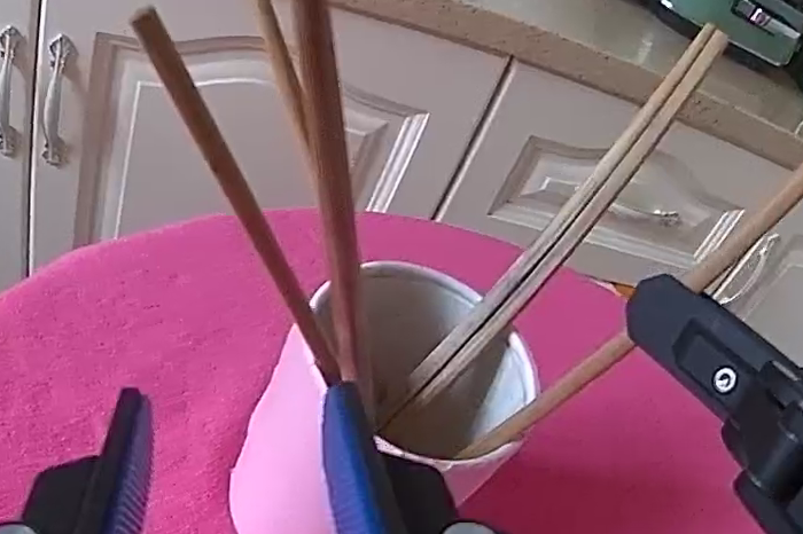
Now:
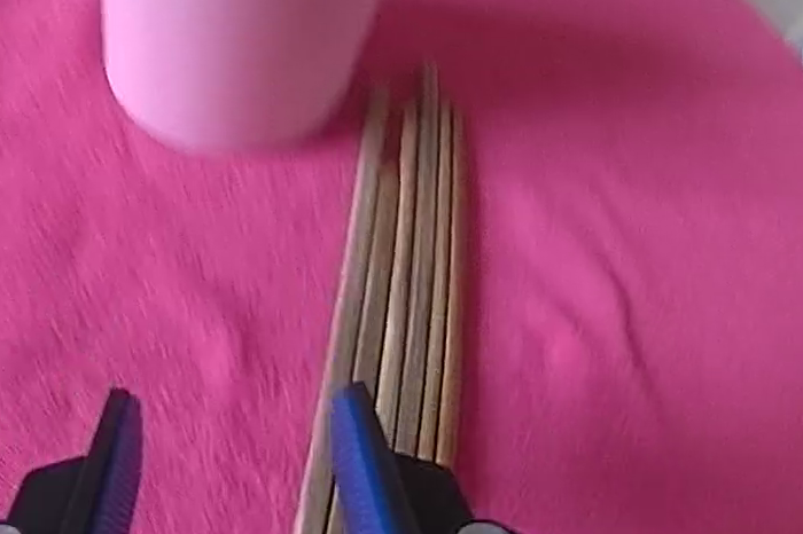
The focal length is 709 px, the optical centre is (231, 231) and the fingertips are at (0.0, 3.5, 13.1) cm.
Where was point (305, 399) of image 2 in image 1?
out of view
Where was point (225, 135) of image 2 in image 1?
out of view
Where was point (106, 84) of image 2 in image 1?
[228, 514]
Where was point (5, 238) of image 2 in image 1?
out of view
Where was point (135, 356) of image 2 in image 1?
out of view
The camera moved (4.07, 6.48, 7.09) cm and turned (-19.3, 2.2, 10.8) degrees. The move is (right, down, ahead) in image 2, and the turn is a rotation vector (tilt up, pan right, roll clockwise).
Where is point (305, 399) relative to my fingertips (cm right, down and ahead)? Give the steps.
In image 1: out of view, so can't triangulate
Estimated depth ≈ 17.6 cm
Right of the camera = (x − centre x) × depth ÷ focal length = (305 − 231) × 17.6 ÷ 709 = 1.8 cm
Down from the camera = (y − centre y) × depth ÷ focal length = (399 − 231) × 17.6 ÷ 709 = 4.2 cm
From the fingertips = (right, down, depth) − fingertips = (1.8, 4.2, 17.6) − (0.0, 3.5, 13.1) = (1.8, 0.7, 4.5) cm
Between the fingers? no
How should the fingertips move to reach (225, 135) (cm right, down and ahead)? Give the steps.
In image 1: out of view, so can't triangulate
Estimated depth ≈ 20.1 cm
Right of the camera = (x − centre x) × depth ÷ focal length = (225 − 231) × 20.1 ÷ 709 = -0.2 cm
Down from the camera = (y − centre y) × depth ÷ focal length = (135 − 231) × 20.1 ÷ 709 = -2.7 cm
From the fingertips = (right, down, depth) − fingertips = (-0.2, -2.7, 20.1) − (0.0, 3.5, 13.1) = (-0.2, -6.2, 7.0) cm
Between the fingers? no
